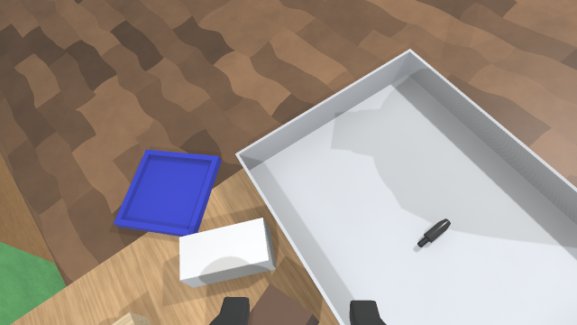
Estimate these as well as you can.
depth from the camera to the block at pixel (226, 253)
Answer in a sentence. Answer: From where the picture was taken, the block at pixel (226, 253) is about 37.3 centimeters away.
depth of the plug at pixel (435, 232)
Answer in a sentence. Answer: From where the picture was taken, the plug at pixel (435, 232) is about 36.3 centimeters away.
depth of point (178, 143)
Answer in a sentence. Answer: From where the picture was taken, point (178, 143) is about 49.4 centimeters away.
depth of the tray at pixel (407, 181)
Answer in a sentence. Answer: From where the picture was taken, the tray at pixel (407, 181) is about 40.4 centimeters away.
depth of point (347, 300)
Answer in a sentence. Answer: From where the picture was taken, point (347, 300) is about 35.8 centimeters away.
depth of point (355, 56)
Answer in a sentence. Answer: From where the picture was taken, point (355, 56) is about 50.8 centimeters away.
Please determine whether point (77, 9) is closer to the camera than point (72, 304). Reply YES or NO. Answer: NO.
